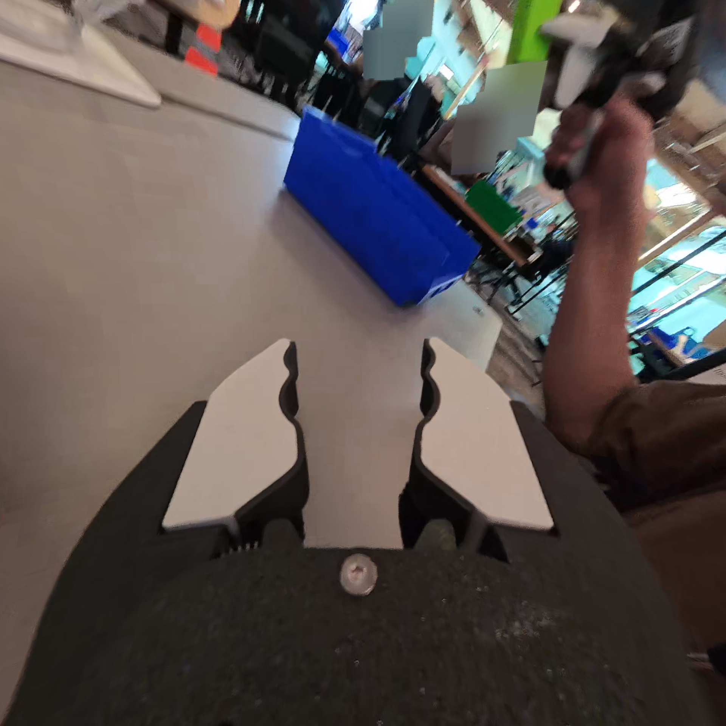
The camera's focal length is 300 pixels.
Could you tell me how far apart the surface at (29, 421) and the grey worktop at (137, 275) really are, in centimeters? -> Best guess: 12cm.
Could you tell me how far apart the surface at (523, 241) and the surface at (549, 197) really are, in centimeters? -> Best guess: 92cm.
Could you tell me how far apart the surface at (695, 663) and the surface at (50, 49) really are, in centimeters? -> Best guess: 77cm.
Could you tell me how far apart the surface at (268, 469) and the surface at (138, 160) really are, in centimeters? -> Best guess: 38cm.
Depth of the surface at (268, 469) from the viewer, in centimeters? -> About 7cm from the camera.
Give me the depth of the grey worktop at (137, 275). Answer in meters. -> Somewhere near 0.22m.
